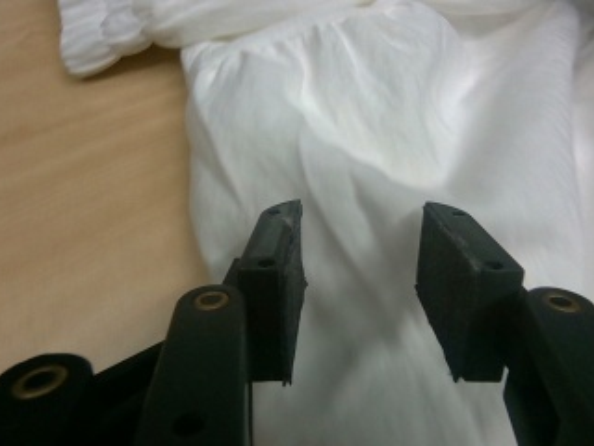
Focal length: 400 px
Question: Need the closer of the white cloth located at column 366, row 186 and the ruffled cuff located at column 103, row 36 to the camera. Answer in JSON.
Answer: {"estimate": "white cloth"}

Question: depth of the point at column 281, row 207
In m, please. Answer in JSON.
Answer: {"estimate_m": 0.11}

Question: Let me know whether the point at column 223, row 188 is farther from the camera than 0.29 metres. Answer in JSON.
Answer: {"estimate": false}

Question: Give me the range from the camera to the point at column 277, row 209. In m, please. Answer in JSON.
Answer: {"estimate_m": 0.11}

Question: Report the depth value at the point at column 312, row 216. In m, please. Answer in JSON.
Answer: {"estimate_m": 0.13}

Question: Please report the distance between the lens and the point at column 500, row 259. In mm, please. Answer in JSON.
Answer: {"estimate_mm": 75}

